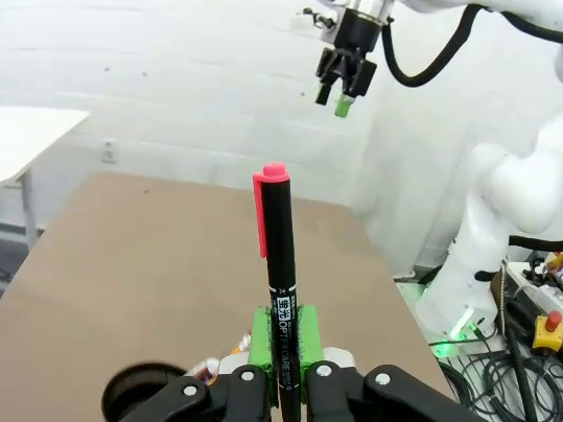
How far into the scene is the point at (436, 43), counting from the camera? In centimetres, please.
around 155.4 centimetres
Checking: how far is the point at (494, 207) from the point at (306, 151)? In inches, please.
around 46.8 inches
